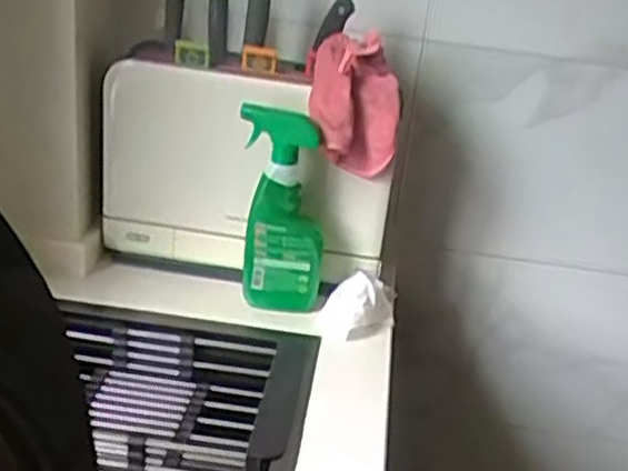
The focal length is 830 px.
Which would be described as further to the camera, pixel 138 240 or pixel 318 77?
pixel 138 240

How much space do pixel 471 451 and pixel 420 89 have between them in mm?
658

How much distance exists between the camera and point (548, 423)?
1.376m

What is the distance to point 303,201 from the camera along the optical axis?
3.355 ft

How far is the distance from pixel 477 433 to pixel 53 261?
0.762 metres

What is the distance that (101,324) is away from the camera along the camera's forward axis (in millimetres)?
1001

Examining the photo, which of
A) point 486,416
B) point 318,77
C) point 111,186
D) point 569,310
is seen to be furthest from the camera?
point 486,416

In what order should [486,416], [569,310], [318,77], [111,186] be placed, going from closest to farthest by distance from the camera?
[318,77]
[111,186]
[569,310]
[486,416]

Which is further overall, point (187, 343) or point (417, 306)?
point (417, 306)

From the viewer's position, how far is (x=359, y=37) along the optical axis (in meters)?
1.005

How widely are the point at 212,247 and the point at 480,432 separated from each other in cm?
62.1

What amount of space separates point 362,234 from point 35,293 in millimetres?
835

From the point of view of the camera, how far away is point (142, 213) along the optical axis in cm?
109.3

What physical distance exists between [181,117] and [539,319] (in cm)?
62.8

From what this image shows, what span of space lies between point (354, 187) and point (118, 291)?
1.105 feet

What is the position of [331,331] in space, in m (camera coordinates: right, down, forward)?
(0.022, 0.119, 1.029)

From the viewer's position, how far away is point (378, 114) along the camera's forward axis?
100.1cm

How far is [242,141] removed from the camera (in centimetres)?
98.8

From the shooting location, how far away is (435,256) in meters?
1.188

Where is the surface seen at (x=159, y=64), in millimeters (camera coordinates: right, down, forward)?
(-187, -207, 1015)

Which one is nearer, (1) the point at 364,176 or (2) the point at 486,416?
(1) the point at 364,176

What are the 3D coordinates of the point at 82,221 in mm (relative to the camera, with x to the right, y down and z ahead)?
(-292, -18, 1060)

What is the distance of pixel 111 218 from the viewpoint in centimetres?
110.3
